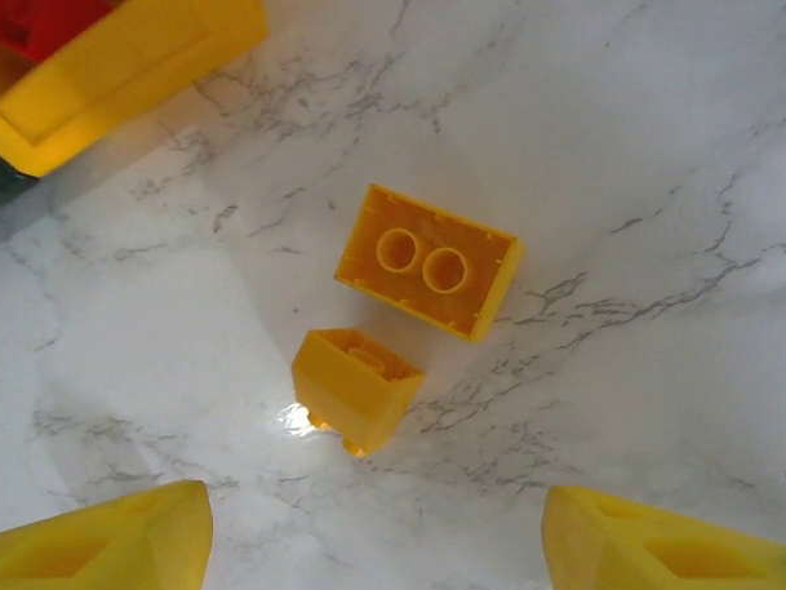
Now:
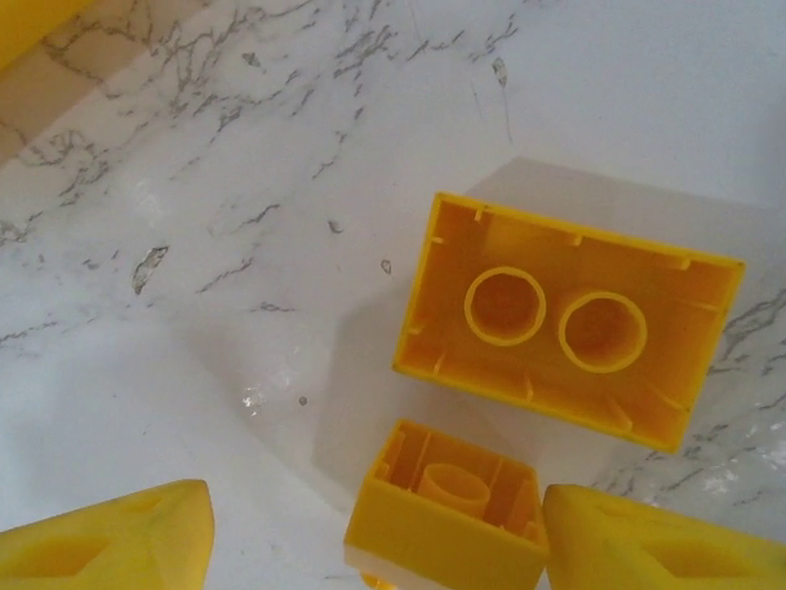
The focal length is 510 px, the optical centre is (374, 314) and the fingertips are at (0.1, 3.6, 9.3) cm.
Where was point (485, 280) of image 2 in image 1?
[390, 235]
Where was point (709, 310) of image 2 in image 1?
[498, 263]
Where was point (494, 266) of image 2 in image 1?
[395, 227]
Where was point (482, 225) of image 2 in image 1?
[391, 203]
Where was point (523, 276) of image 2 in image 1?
[409, 234]
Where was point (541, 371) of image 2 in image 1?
[414, 290]
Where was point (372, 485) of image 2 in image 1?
[310, 335]
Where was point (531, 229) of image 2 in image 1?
[416, 208]
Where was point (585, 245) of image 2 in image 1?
[441, 220]
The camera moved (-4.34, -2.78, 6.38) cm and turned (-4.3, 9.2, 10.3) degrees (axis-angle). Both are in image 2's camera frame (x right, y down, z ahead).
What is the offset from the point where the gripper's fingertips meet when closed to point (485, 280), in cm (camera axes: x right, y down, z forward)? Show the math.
In image 1: (390, 235)
Lens distortion: small
With the camera's turn undone = (390, 235) rotated by (4.3, -9.2, -10.3) degrees = (289, 200)
Disparity in x = 289 − 485 = -196 px
Pixels from centre = 289 − 374 = -85 px
Depth = (focal length × move right − pixels from centre × move ahead) ÷ disparity = (510 × (-4.34) − (-85) × 6.38) ÷ (-196) = (-2213.4 − (-542.3)) ÷ (-196) = -1671.1 ÷ (-196) = 8.5 cm
Right of the camera = (x − centre x) × depth ÷ focal length = (485 − 374) × 8.5 ÷ 510 = 1.9 cm
Down from the camera = (y − centre y) × depth ÷ focal length = (280 − 314) × 8.5 ÷ 510 = -0.6 cm
Offset = (right, down, depth) − fingertips = (1.9, -0.6, 8.5) − (0.1, 3.6, 9.3) = (1.8, -4.2, -0.8) cm
Would the fingertips close on that exact spot? no
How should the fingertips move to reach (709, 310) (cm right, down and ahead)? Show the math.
In image 1: (498, 263)
Lens distortion: small
With the camera's turn undone = (498, 263) rotated by (4.3, -9.2, -10.3) degrees = (401, 212)
Disparity in x = 401 − 709 = -308 px
Pixels from centre = 401 − 374 = 27 px
Depth = (focal length × move right − pixels from centre × move ahead) ÷ disparity = (510 × (-4.34) − 27 × 6.38) ÷ (-308) = (-2213.4 − 172.26) ÷ (-308) = -2385.66 ÷ (-308) = 7.7 cm
Right of the camera = (x − centre x) × depth ÷ focal length = (709 − 374) × 7.7 ÷ 510 = 5.1 cm
Down from the camera = (y − centre y) × depth ÷ focal length = (310 − 314) × 7.7 ÷ 510 = -0.1 cm
Offset = (right, down, depth) − fingertips = (5.1, -0.1, 7.7) − (0.1, 3.6, 9.3) = (5.0, -3.7, -1.6) cm
Would the fingertips close on that exact spot? no
